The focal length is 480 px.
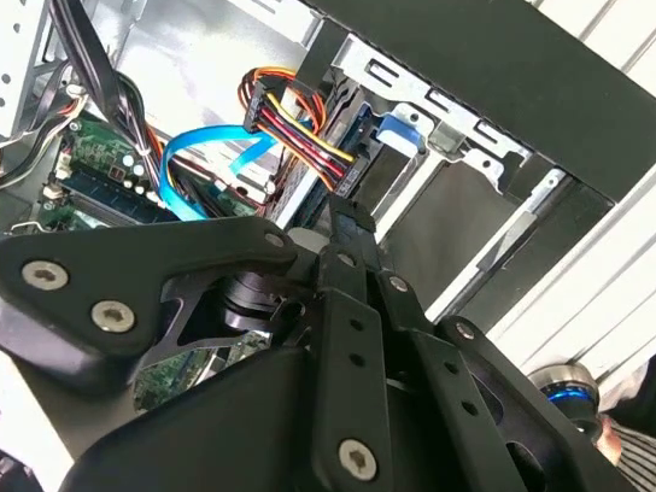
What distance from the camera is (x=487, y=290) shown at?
0.206 metres

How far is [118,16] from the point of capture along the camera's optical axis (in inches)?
10.13

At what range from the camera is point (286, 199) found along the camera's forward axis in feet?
0.749

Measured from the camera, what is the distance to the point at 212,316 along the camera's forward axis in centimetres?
10.6

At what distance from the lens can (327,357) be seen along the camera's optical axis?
7.9cm

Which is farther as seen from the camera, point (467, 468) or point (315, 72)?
point (315, 72)

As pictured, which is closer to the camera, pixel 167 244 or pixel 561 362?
pixel 167 244

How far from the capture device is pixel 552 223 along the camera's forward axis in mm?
190

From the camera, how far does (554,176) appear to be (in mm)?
187

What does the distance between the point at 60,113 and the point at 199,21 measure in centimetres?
11.0

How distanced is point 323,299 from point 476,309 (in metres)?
0.134

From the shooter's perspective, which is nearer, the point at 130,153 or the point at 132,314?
the point at 132,314

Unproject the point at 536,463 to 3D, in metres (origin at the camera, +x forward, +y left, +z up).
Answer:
(0.098, -0.043, -0.045)

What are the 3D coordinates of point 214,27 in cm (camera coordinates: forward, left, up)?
(31.6, 7.6, 14.6)

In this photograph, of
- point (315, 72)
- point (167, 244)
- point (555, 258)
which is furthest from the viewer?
point (555, 258)

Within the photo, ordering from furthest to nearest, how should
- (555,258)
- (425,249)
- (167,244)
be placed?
(425,249) → (555,258) → (167,244)

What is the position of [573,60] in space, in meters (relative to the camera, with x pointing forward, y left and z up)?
(0.162, -0.082, 0.062)

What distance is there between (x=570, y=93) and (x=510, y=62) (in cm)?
2.5

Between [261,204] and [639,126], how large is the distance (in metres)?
0.201

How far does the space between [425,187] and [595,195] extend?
18.0 centimetres

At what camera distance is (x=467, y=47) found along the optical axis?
160 millimetres

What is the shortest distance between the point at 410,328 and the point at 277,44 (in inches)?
10.54

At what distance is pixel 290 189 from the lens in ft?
0.772
